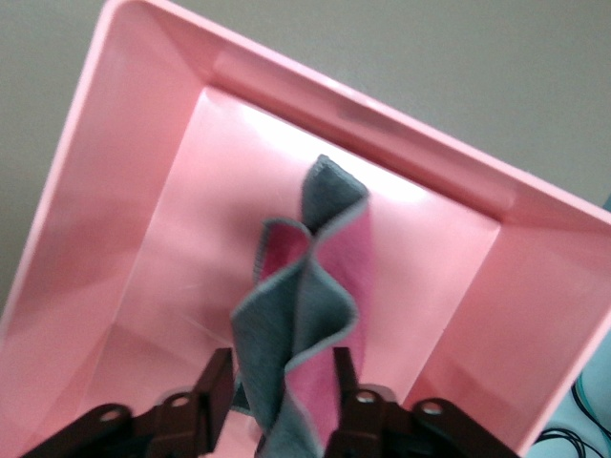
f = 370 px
How should the TCP move, along its own three axes, to reach the cloth near [297, 305]? I need it in cm.
=> 0.5 cm to the right / 1.3 cm up / 4.2 cm forward.
